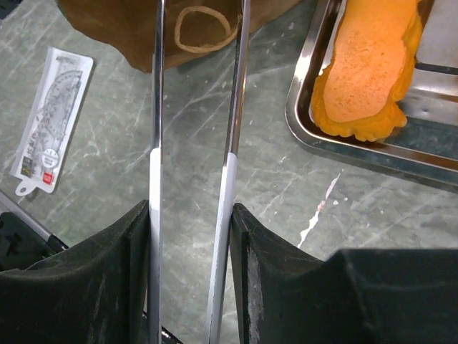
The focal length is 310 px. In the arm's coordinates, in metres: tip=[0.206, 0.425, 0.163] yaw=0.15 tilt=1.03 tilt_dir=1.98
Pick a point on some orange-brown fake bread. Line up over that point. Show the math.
Orange-brown fake bread: pixel (362, 85)
Spot straight below the gripper: (263, 207)
Gap right in the image ≈ 0.086 m
Gap up in the image ≈ 0.092 m
Image right, in the arm's axes = (cos(yaw), sin(yaw)) = (cos(0.15), sin(0.15)) = (0.989, 0.149)
Image up, in the arm's axes = (-sin(yaw), cos(yaw)) = (-0.149, 0.989)
Move = gap right × image right + gap up × image up = 0.086 × (0.989, 0.149) + 0.092 × (-0.149, 0.989) = (0.071, 0.104) m
Target = tip + move = (0.206, 0.425) + (0.071, 0.104) = (0.277, 0.529) m
Length of the move = √(0.071² + 0.104²) = 0.126 m
Lined up already (within 0.02 m)? 0.126 ≥ 0.02, so no
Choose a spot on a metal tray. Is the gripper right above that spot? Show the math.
Metal tray: pixel (444, 150)
Spot straight below the gripper: (263, 207)
Gap right in the image ≈ 0.143 m
Gap up in the image ≈ 0.045 m
Image right, in the arm's axes = (cos(yaw), sin(yaw)) = (cos(0.15), sin(0.15)) = (0.989, 0.149)
Image up, in the arm's axes = (-sin(yaw), cos(yaw)) = (-0.149, 0.989)
Move = gap right × image right + gap up × image up = 0.143 × (0.989, 0.149) + 0.045 × (-0.149, 0.989) = (0.135, 0.066) m
Target = tip + move = (0.206, 0.425) + (0.135, 0.066) = (0.341, 0.491) m
Length of the move = √(0.135² + 0.066²) = 0.150 m
Lined up (within 0.02 m)? 0.150 ≥ 0.02, so no
